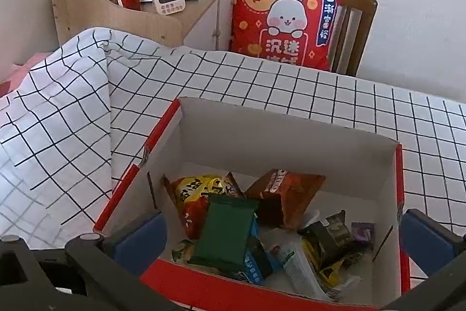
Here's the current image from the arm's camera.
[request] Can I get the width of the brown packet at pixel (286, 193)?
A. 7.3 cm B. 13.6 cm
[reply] A
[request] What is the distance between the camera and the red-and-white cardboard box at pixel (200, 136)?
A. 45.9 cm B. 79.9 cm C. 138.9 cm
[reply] A
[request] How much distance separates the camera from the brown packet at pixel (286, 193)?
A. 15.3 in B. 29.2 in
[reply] A
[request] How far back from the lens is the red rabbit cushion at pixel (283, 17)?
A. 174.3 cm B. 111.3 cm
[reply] B
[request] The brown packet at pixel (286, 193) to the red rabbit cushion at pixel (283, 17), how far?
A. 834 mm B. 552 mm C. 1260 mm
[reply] A
